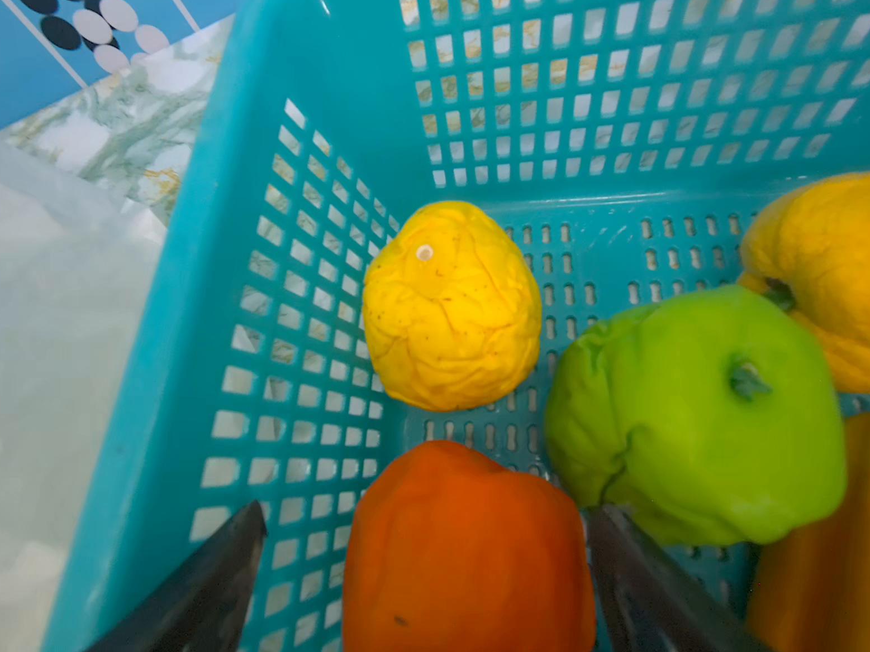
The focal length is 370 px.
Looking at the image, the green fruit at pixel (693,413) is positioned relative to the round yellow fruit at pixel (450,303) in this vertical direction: down.
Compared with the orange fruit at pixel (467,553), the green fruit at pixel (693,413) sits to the right in the photo.
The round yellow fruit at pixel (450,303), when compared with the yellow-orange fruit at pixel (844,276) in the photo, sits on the left.
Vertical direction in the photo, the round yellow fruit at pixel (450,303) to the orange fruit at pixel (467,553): down.
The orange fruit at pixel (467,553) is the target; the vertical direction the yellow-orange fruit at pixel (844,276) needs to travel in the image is down.
